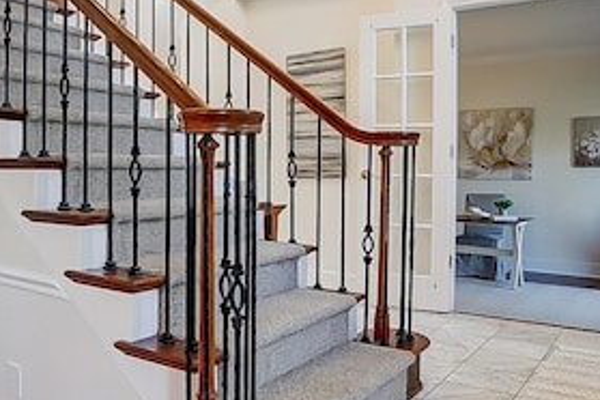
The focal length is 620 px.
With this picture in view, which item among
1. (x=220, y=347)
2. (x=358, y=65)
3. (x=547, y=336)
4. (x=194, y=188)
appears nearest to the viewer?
(x=194, y=188)

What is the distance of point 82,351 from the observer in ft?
6.84

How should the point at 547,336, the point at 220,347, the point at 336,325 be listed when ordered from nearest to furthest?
the point at 220,347, the point at 336,325, the point at 547,336

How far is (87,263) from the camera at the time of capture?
2.04 m

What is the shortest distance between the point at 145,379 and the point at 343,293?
1161 millimetres

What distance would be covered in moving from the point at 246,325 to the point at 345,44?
12.0 feet

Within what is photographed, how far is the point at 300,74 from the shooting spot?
529 cm

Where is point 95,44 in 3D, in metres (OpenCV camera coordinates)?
(-1.34, -1.02, 3.83)

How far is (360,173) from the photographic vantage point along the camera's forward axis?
4962 mm

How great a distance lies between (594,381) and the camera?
127 inches

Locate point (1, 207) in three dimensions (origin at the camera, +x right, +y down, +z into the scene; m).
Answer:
(-1.18, 0.03, 2.27)

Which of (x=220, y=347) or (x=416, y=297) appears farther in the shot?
(x=416, y=297)

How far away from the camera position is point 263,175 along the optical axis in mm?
5565

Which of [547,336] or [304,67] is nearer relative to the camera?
[547,336]

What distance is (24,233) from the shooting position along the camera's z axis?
7.14ft

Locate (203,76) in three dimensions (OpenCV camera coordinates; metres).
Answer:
(-0.89, -1.12, 5.47)

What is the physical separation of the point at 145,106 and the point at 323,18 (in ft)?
6.45

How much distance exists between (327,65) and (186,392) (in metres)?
3.80

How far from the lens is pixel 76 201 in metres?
2.32

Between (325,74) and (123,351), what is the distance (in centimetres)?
368

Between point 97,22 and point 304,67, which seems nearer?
point 97,22

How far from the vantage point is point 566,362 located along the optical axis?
11.6 ft

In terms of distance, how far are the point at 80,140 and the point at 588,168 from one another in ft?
20.1
